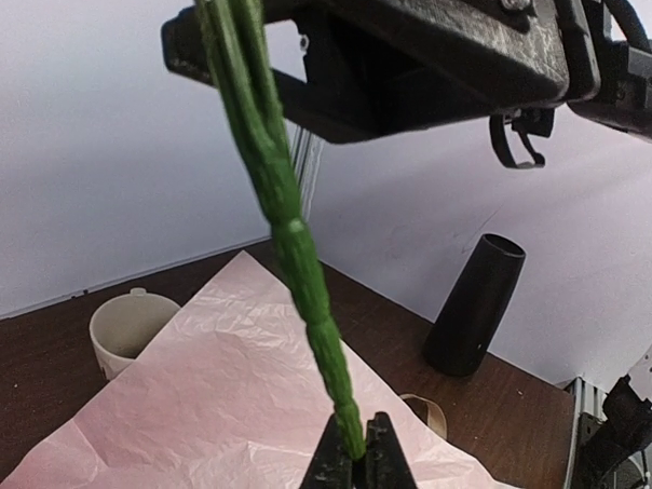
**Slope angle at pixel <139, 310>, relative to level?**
68 degrees

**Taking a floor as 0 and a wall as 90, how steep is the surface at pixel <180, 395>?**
85 degrees

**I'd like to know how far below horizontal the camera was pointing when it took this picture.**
24 degrees

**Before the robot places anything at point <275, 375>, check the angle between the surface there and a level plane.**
70 degrees

